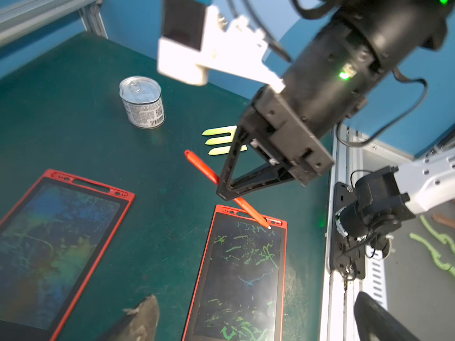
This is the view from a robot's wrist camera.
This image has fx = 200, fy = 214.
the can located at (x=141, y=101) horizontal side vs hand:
Left.
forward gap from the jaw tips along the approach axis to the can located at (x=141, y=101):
13.1 in.
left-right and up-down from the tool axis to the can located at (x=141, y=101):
Left: 8.4 in and up: 2.1 in.
